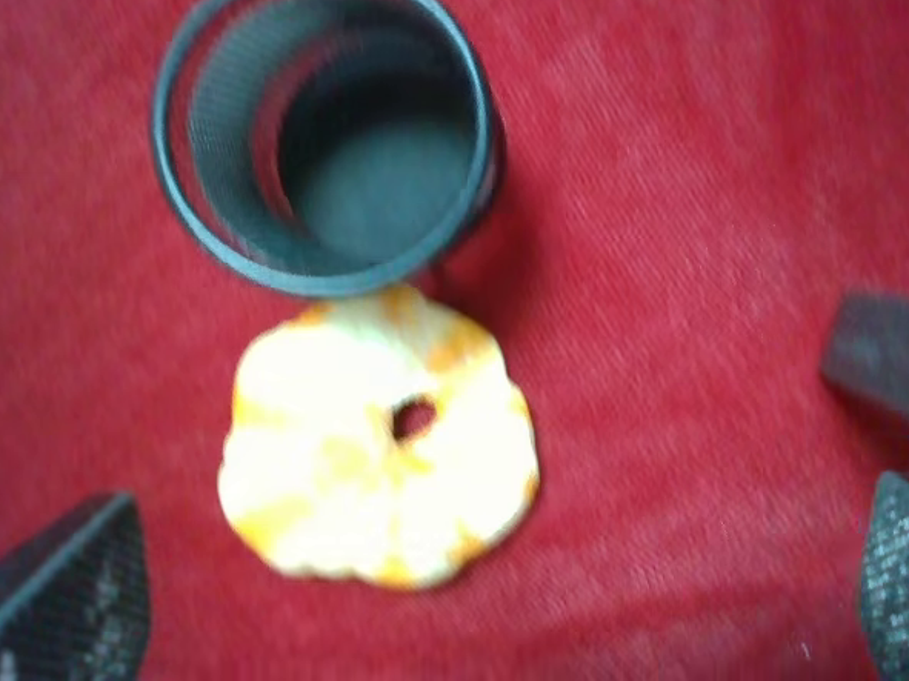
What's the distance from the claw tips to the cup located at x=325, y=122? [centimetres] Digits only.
22

